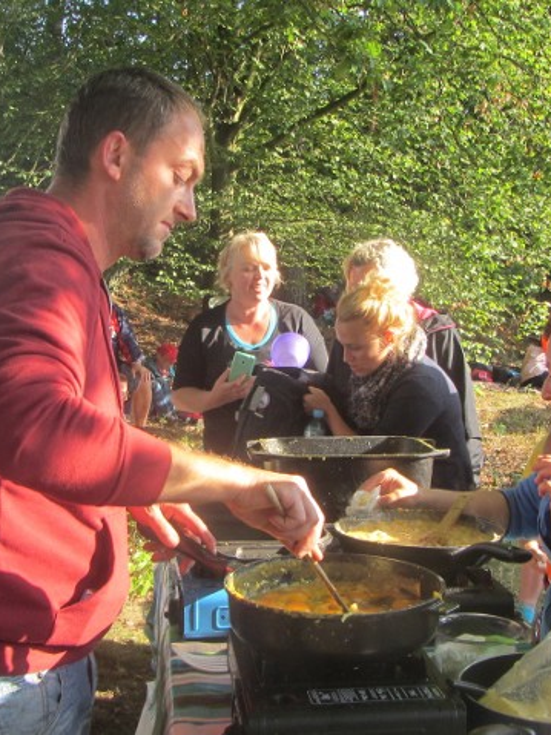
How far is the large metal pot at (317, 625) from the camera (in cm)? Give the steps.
Opposite edges: (227, 601), (444, 601)
Actual size: about 35.6 cm
Apparent size = 444 - 227 = 217 px
Focal length: about 890 px
Distance = focal length * actual size / apparent size = 890 * 35.6 / 217 = 146.0 cm
